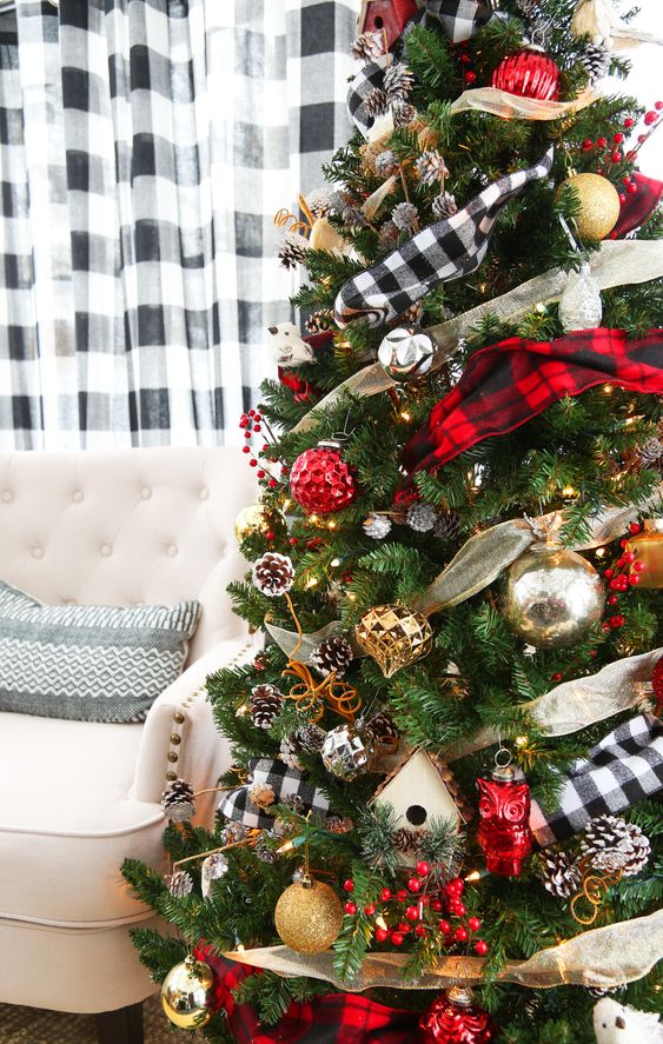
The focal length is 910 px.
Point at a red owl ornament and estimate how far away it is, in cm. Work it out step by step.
Pixel: (504, 820)
Edges: (503, 765), (506, 876)
Size in the image = √((506 − 503)² + (876 − 765)²) = 111 px
Real size ≈ 11.9 cm
Depth = focal length × real size ÷ size in the image = 910 × 11.9 ÷ 111 = 97.6 cm
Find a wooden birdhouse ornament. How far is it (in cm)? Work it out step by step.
Pixel: (420, 795)
Edges: (413, 865), (417, 750)
Size in the image = √((417 − 413)² + (865 − 750)²) = 115 px
Real size ≈ 13.3 cm
Depth = focal length × real size ÷ size in the image = 910 × 13.3 ÷ 115 = 105.2 cm
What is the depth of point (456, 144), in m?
1.060
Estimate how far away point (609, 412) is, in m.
1.024
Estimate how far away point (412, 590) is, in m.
1.040
